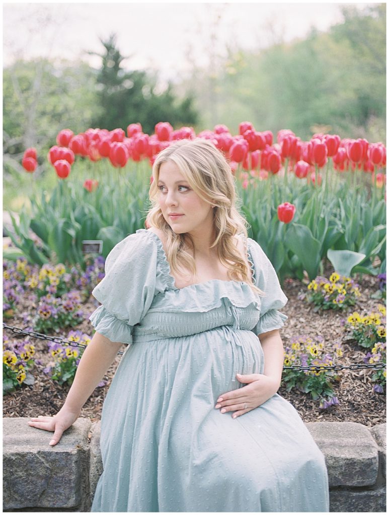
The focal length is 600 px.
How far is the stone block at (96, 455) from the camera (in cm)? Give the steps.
Opposite edges: (94, 424), (93, 498)
Physical size ≈ 25.9 cm
Apparent size = √((94 - 93)² + (498 - 424)²) = 74 px
Distance from the camera = focal length × physical size / apparent size = 600 × 25.9 / 74 = 210.0 cm
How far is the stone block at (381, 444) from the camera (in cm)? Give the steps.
Opposite edges: (385, 423), (385, 479)
Physical size ≈ 20.9 cm
Apparent size = 479 - 423 = 56 px
Distance from the camera = focal length × physical size / apparent size = 600 × 20.9 / 56 = 223.9 cm
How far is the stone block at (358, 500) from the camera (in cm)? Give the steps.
Opposite edges: (329, 500), (386, 498)
Physical size ≈ 20.7 cm
Apparent size = √((386 - 329)² + (500 - 498)²) = 57 px
Distance from the camera = focal length × physical size / apparent size = 600 × 20.7 / 57 = 217.9 cm
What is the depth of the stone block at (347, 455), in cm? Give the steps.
Opposite edges: (306, 423), (375, 483)
Physical size ≈ 32.4 cm
Apparent size = √((375 - 306)² + (483 - 423)²) = 91 px
Distance from the camera = focal length × physical size / apparent size = 600 × 32.4 / 91 = 213.6 cm
